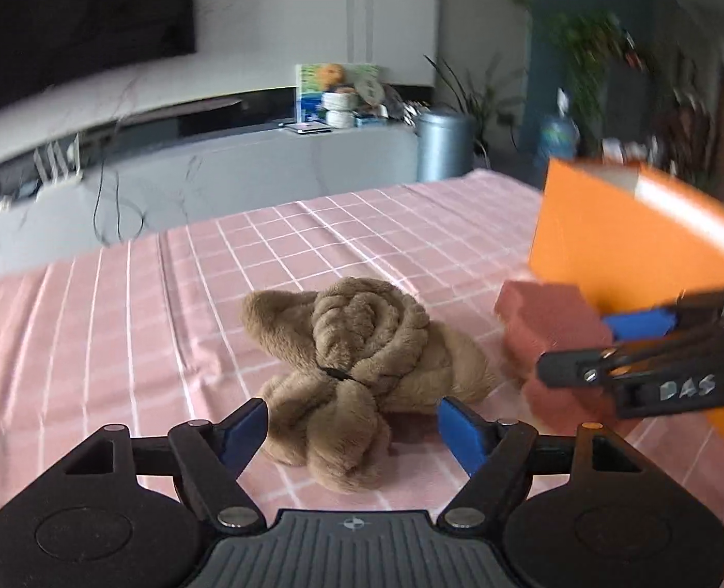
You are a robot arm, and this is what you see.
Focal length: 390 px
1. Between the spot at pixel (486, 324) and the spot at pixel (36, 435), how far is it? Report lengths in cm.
36.7
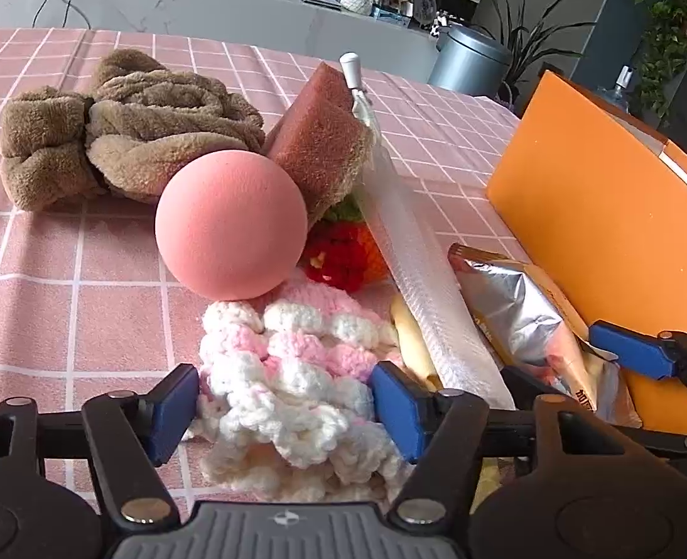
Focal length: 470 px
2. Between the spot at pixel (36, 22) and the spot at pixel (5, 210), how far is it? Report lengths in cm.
132.3
